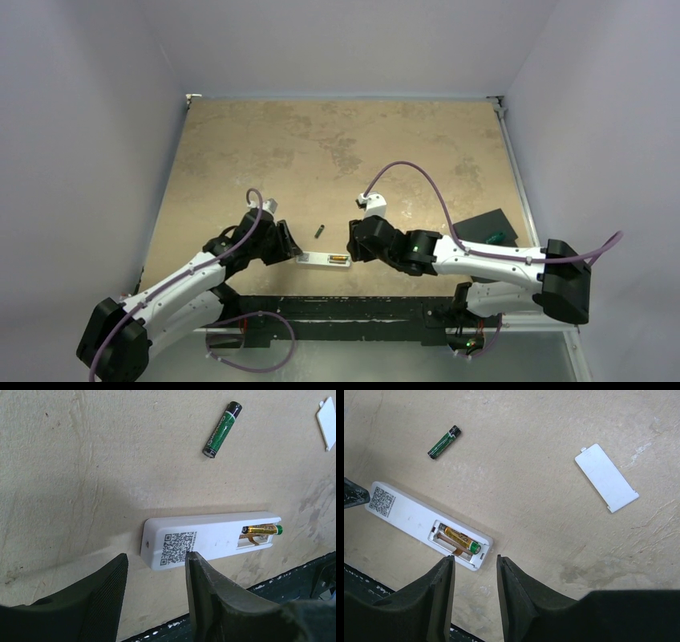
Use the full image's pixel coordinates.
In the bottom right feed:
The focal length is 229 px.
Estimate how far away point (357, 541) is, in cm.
28.8
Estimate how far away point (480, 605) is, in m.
0.25
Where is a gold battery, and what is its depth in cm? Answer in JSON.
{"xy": [460, 540], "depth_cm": 22.6}
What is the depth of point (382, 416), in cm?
27.1
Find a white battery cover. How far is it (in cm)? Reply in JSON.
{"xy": [606, 478], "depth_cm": 20.5}
